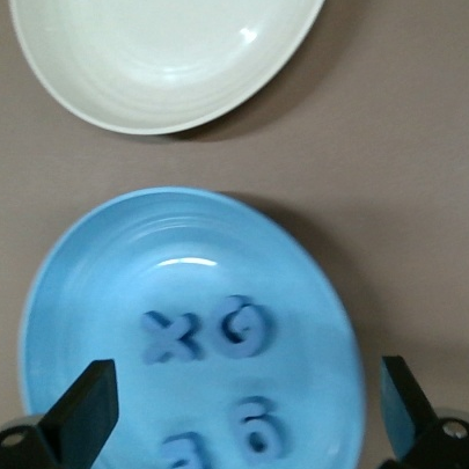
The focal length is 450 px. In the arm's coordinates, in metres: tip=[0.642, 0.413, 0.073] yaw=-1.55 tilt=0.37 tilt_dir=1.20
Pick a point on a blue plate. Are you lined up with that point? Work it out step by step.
Blue plate: pixel (175, 283)
Spot straight below the gripper: (299, 323)
Error right in the image ≈ -0.073 m
Error up in the image ≈ 0.017 m
Image right, in the arm's axes = (cos(yaw), sin(yaw)) = (cos(-1.55), sin(-1.55)) = (0.021, -1.000)
Image up, in the arm's axes = (-sin(yaw), cos(yaw)) = (1.000, 0.021)
Move = error right × image right + error up × image up = -0.073 × (0.021, -1.000) + 0.017 × (1.000, 0.021) = (0.015, 0.073) m
New position = tip + move = (0.642, 0.413) + (0.015, 0.073) = (0.657, 0.486) m
Length of the move = √(0.015² + 0.073²) = 0.075 m
Lined up (within 0.02 m)? 0.075 ≥ 0.02, so no
